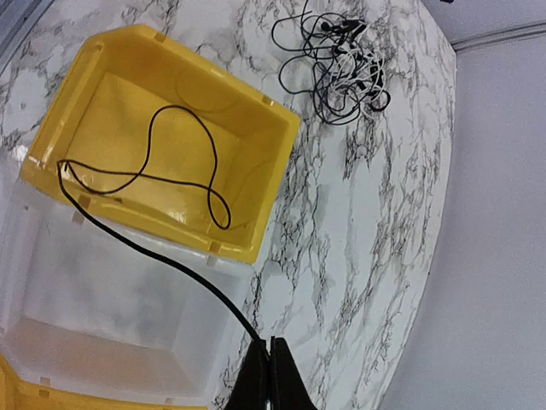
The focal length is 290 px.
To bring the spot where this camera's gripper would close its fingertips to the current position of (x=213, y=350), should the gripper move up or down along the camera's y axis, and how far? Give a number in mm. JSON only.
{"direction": "down", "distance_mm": 56}

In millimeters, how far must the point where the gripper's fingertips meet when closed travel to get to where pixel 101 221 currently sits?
118

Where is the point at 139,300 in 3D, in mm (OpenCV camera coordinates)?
(-112, 86, 234)

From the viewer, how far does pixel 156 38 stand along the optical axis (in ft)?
0.524

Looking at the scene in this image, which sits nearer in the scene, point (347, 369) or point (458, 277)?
point (347, 369)

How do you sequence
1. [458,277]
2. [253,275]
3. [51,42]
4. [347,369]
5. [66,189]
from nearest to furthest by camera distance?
[66,189], [51,42], [253,275], [347,369], [458,277]

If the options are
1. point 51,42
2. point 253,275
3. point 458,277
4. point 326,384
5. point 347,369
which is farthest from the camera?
point 458,277

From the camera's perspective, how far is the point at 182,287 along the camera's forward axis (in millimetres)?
256

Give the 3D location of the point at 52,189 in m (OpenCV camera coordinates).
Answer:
(-0.124, -0.008, 0.139)

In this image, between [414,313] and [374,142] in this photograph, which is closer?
[374,142]

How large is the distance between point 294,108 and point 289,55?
0.218ft

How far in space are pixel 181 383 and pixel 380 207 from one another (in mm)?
348

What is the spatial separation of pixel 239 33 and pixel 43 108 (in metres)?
0.208

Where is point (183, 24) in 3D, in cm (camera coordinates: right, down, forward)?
(-8.1, -17.5, 24.6)

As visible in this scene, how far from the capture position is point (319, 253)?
0.347m

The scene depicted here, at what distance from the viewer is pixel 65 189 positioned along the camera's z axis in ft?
0.458

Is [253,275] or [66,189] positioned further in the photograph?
[253,275]

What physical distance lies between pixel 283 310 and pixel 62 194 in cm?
26.1

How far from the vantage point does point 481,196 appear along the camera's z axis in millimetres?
509

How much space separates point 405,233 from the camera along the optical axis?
0.458m

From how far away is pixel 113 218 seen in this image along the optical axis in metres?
0.154

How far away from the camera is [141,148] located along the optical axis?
0.230m

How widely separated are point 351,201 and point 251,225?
20.5 centimetres

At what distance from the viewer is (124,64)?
193mm

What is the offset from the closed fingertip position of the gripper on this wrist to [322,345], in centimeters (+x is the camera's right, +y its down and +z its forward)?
(7.6, 14.1, 26.7)

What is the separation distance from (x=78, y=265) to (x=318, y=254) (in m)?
0.260

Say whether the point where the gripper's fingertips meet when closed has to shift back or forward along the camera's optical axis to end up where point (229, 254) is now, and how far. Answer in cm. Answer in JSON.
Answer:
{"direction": "forward", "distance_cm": 10.3}
